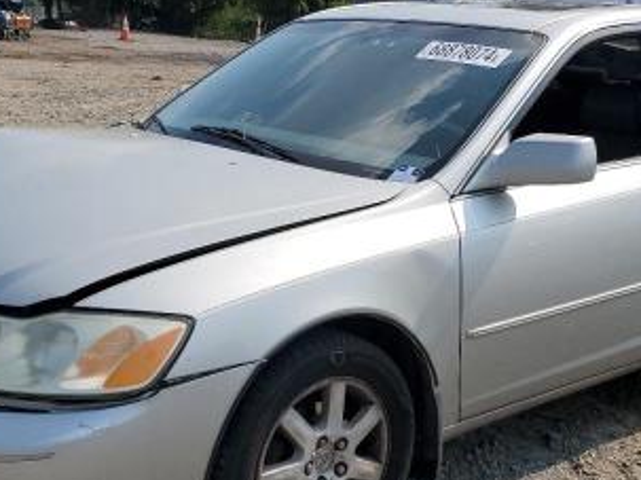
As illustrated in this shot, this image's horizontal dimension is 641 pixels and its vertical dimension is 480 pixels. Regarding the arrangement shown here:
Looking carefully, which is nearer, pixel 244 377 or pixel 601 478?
pixel 244 377

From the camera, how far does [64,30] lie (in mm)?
36001

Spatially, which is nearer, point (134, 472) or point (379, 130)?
point (134, 472)

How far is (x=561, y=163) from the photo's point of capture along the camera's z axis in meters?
3.31

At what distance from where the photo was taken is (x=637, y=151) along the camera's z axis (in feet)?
13.2

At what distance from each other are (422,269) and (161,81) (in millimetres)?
15904

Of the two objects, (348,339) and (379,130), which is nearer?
(348,339)

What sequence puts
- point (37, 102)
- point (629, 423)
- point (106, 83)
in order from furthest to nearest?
point (106, 83) > point (37, 102) > point (629, 423)

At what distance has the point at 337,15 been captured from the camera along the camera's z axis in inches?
174

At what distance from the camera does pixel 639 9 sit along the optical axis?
168 inches

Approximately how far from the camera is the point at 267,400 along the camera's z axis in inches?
112

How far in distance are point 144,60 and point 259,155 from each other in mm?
21744

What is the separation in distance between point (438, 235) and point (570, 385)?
36.9 inches

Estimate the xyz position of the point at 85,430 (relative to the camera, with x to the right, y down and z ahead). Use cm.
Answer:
(-56, 45, 260)

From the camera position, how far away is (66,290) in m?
2.73

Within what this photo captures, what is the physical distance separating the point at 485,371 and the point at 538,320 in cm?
27

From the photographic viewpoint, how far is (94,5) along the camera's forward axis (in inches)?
1784

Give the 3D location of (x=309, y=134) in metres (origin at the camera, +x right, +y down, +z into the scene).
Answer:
(-0.03, -0.35, 3.73)

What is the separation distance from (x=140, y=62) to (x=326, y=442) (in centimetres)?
2174

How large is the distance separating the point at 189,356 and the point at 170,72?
18693mm

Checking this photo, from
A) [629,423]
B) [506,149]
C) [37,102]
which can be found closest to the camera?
[506,149]

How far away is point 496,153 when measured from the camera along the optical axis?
350 cm

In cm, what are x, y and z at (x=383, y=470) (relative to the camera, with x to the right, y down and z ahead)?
(19, 68, 321)
